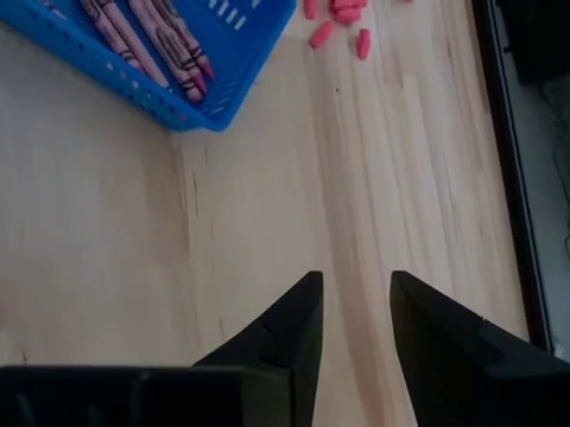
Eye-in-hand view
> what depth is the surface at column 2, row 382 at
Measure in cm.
Somewhere near 3.8 cm.
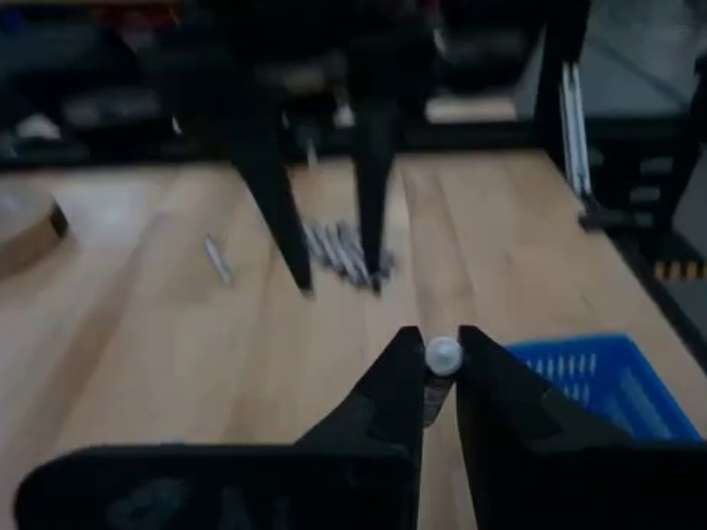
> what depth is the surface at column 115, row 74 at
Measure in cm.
Somewhere near 16.6 cm.
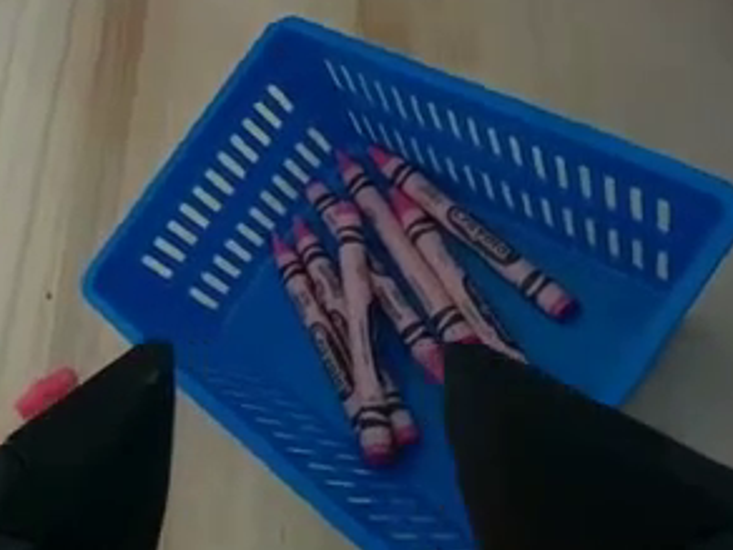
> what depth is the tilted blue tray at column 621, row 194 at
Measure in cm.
Somewhere near 21.4 cm.
